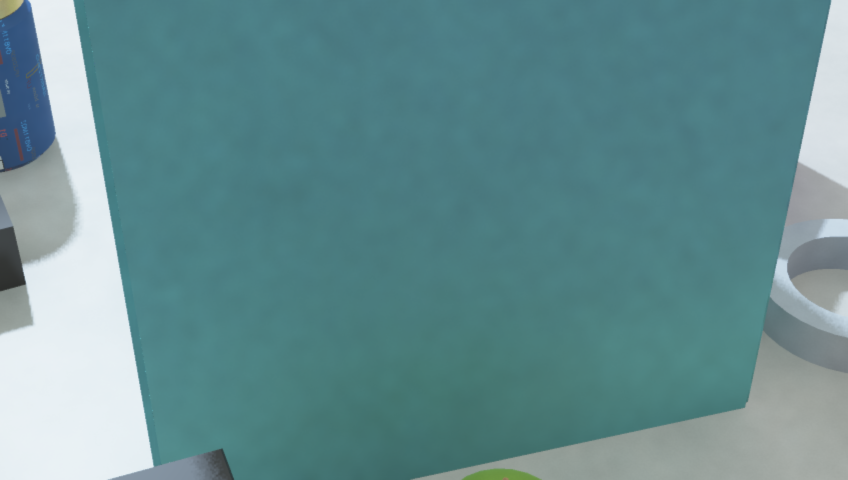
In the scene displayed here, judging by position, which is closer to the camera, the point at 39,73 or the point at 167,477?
the point at 167,477

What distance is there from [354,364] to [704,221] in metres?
0.171

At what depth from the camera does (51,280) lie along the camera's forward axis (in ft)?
2.490

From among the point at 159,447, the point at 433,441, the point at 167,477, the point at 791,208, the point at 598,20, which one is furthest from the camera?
the point at 791,208

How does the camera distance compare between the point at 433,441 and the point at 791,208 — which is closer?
the point at 433,441

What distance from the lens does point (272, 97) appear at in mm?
489

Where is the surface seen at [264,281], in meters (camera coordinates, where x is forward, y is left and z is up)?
(0.538, 0.066, -0.017)

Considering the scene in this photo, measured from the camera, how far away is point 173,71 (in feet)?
1.545

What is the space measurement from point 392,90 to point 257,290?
4.11 inches

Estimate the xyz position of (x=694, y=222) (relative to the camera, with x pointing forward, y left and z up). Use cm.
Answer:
(58.8, -12.3, 0.8)

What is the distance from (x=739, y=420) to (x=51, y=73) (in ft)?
1.856

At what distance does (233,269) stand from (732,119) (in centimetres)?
22.2

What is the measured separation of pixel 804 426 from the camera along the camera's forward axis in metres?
0.664

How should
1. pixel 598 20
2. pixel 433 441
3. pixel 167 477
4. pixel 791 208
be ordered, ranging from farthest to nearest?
1. pixel 791 208
2. pixel 433 441
3. pixel 598 20
4. pixel 167 477

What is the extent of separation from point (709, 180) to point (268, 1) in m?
0.221

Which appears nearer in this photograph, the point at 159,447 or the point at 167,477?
the point at 167,477

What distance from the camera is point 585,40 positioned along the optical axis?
514mm

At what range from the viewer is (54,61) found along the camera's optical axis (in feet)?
3.184

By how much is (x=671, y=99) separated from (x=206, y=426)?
0.811 feet

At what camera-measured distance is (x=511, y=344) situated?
1.969 feet

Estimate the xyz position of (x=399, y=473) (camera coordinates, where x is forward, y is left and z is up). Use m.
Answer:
(0.629, 0.012, -0.113)

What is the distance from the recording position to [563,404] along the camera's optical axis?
634 millimetres

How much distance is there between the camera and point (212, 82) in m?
0.478
